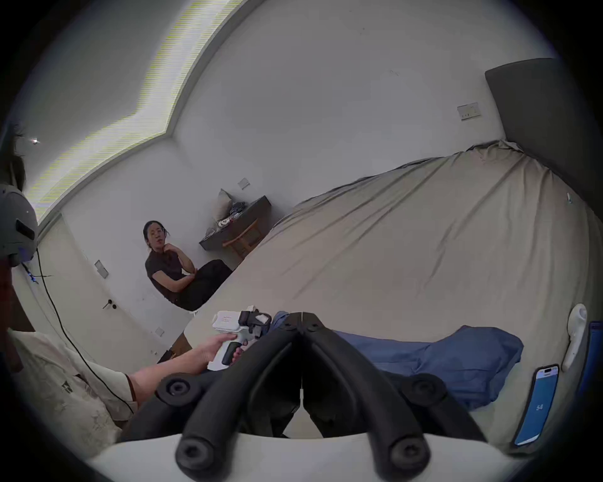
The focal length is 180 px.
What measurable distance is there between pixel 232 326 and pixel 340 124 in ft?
4.508

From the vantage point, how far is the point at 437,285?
350 millimetres

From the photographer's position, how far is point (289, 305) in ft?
2.006

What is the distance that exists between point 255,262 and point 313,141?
1042 mm

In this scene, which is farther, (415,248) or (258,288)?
(258,288)

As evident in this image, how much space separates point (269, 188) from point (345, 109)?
1095mm

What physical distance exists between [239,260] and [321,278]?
2.201 metres

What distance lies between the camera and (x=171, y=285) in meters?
1.082

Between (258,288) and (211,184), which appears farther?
(211,184)

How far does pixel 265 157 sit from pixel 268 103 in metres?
0.531

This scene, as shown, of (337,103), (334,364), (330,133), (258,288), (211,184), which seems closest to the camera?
(334,364)

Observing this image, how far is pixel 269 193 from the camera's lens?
1.878 m

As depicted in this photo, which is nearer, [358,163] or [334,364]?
[334,364]

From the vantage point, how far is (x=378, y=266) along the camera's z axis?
0.526 meters

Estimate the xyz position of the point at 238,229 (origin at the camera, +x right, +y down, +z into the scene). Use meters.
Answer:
(-0.597, -0.110, 1.624)

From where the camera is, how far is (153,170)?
1761mm

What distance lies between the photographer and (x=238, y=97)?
1252 millimetres

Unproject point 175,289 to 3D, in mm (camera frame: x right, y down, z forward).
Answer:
(-944, 360, 1097)

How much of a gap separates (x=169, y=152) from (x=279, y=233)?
2.213m

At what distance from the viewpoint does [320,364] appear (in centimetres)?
6.9

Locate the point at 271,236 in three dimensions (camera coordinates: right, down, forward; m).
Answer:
(-0.229, -0.039, 1.373)

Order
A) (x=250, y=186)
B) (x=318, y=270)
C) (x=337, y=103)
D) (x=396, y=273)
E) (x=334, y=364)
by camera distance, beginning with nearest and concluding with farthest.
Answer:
(x=334, y=364), (x=396, y=273), (x=318, y=270), (x=337, y=103), (x=250, y=186)

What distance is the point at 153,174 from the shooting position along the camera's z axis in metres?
1.767
